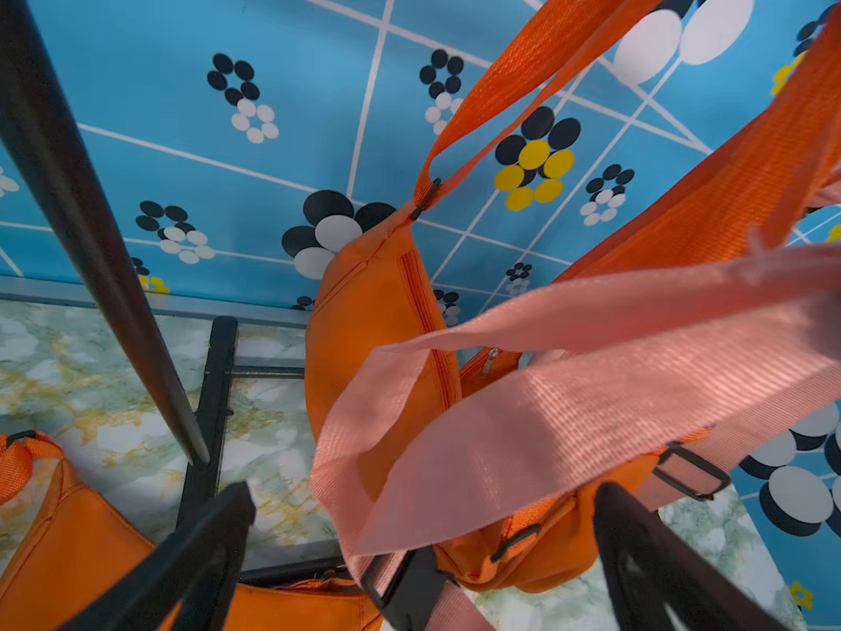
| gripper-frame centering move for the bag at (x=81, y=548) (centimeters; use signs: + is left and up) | [26, -20] |
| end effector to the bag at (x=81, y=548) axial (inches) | 4 |
